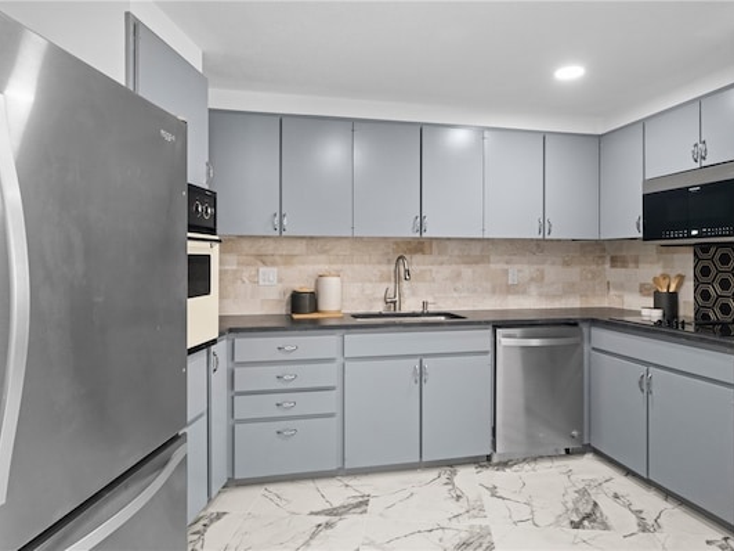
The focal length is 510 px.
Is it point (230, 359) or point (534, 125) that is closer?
point (230, 359)

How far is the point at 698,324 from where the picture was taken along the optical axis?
287cm

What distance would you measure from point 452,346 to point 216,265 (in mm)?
1496

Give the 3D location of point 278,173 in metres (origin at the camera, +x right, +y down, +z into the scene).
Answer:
(-0.55, -0.63, 3.20)

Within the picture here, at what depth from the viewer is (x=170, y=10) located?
218 centimetres

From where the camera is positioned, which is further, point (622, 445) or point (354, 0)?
point (622, 445)

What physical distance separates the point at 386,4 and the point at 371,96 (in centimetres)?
113

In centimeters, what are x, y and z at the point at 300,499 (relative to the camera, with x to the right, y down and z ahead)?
(-36, 120, 277)

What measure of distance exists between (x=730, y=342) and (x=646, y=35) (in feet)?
4.79

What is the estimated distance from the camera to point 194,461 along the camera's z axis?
2.42 meters

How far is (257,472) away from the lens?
290 cm

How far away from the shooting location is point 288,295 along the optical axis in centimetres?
356

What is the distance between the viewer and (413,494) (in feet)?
9.22

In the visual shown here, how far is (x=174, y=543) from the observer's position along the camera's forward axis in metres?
1.45

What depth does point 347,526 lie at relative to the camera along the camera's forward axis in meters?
2.47

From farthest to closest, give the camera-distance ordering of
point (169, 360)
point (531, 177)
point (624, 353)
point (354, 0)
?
1. point (531, 177)
2. point (624, 353)
3. point (354, 0)
4. point (169, 360)

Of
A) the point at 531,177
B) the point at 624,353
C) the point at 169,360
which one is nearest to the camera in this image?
the point at 169,360

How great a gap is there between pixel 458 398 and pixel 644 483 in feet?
3.78

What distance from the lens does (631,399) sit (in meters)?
2.99

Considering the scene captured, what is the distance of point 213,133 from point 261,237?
0.74m

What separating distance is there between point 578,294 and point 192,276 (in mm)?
3047

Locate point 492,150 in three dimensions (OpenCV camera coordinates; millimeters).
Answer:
(867, -862, 3531)
